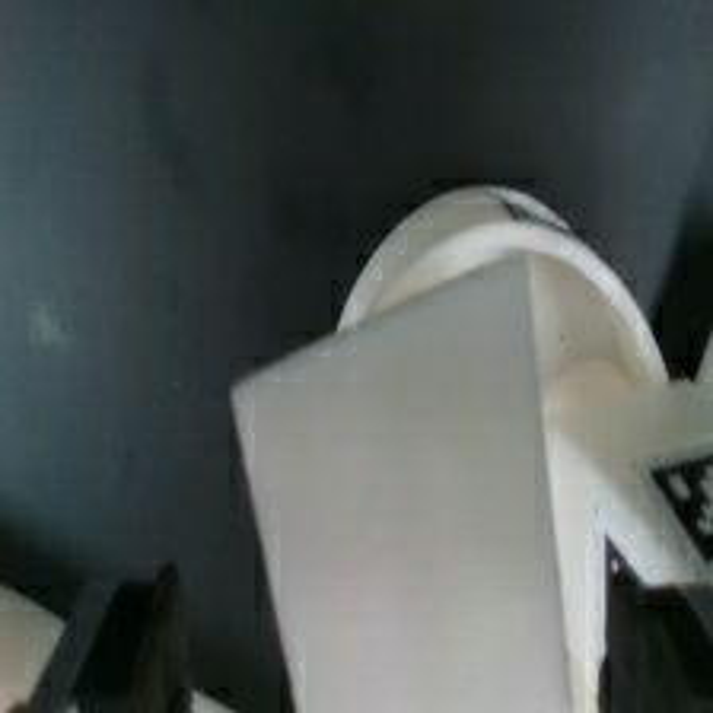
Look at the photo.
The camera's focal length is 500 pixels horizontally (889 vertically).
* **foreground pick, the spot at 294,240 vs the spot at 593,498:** The spot at 593,498
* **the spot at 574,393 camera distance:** 14 centimetres
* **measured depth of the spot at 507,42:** 14 centimetres
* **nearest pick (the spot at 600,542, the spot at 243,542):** The spot at 600,542
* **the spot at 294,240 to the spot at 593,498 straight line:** 9 centimetres
